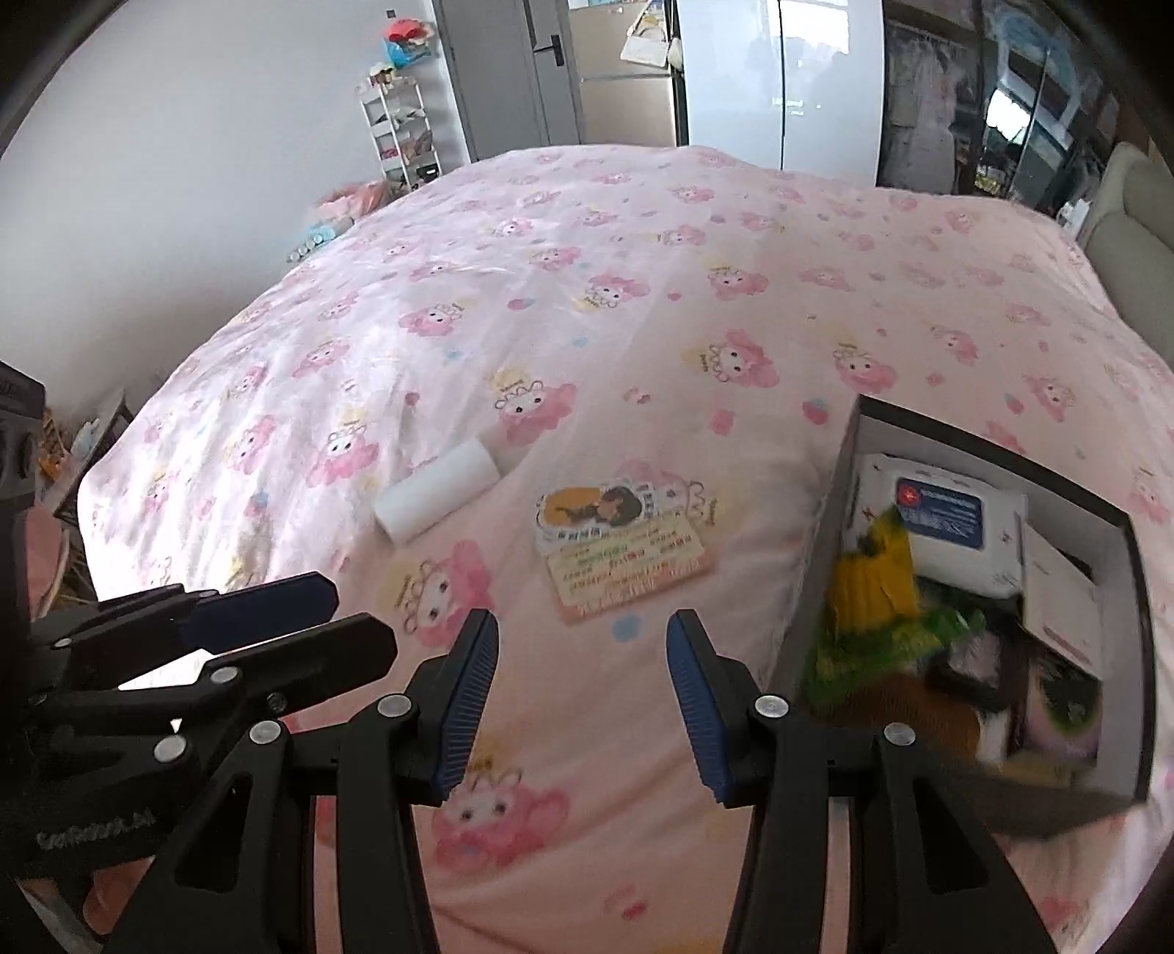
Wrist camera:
The physical length of the white paper roll at pixel (458,475) comes to roughly 100 mm.
Taking its longest dimension, the card at pixel (642,558) measures about 106 mm.
The physical width of the white paper roll at pixel (458,475) comes out to 42 mm.
The camera sees the white paper roll at pixel (458,475) at a depth of 340 mm.
